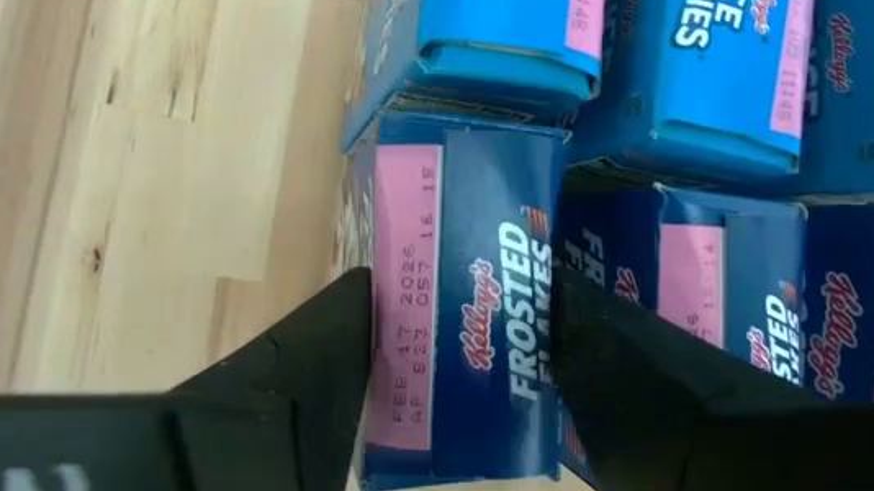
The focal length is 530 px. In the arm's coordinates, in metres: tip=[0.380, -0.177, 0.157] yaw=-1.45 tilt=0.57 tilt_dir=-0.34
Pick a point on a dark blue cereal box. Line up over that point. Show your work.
Dark blue cereal box: at (455, 179)
Spot straight below the gripper: (463, 288)
Offset right in the picture ~ -0.007 m
Offset up in the picture ~ 0.020 m
Picture right, in the arm's axes = (cos(yaw), sin(yaw)) = (cos(-1.45), sin(-1.45)) = (0.121, -0.993)
Picture up, in the arm's axes = (-sin(yaw), cos(yaw)) = (0.993, 0.121)
Move = offset right * picture right + offset up * picture up = -0.007 * (0.121, -0.993) + 0.020 * (0.993, 0.121) = (0.019, 0.009) m
Target = tip + move = (0.380, -0.177) + (0.019, 0.009) = (0.399, -0.168) m
Distance to move = sqrt(0.019**2 + 0.009**2) = 0.021 m
Already lined up (within 0.02 m)? 0.021 >= 0.02, so no
